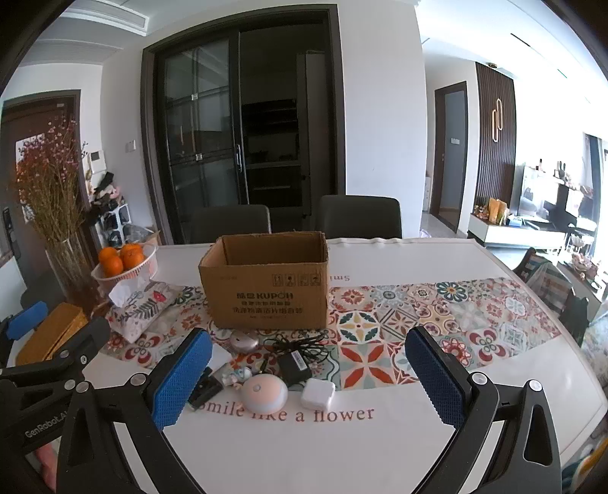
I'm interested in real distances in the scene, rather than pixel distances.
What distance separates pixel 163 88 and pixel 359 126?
1.60 metres

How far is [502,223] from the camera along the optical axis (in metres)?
1.98

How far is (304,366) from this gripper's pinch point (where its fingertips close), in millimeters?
252

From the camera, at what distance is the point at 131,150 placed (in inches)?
54.62

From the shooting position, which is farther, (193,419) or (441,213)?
(441,213)

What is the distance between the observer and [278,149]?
1.70 meters

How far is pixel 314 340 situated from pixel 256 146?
1705mm

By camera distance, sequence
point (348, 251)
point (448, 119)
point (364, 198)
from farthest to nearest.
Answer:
point (448, 119), point (364, 198), point (348, 251)

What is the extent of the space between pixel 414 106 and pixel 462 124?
84.33 inches

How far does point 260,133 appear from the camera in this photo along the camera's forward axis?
1.62m

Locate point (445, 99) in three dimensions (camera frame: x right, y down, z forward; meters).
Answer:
(2.166, -2.556, 2.543)

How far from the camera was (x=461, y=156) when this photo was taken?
2.73 m

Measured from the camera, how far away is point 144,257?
0.61 metres

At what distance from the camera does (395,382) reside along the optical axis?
13.05 inches

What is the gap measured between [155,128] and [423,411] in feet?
7.34

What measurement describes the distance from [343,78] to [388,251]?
4.089 ft

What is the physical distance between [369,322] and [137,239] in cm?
194.8

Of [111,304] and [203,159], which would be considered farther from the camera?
[203,159]

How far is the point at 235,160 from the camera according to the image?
156.2cm

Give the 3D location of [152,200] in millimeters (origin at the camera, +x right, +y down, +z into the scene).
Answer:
(-1308, -516, 1611)

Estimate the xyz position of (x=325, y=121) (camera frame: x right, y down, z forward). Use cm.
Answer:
(13.7, -105.1, 152.3)

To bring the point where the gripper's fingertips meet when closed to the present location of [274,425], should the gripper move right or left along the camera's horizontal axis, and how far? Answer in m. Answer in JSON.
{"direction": "left", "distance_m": 0.049}

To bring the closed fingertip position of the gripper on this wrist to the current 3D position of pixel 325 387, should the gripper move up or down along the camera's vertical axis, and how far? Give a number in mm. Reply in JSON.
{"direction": "down", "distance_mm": 149}

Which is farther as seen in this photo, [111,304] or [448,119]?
[448,119]

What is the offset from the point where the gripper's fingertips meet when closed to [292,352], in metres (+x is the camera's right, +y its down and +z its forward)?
(-0.027, 0.114, 0.237)

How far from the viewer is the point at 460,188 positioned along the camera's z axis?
9.472 ft

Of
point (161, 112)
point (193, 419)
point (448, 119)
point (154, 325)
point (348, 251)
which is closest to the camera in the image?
point (193, 419)
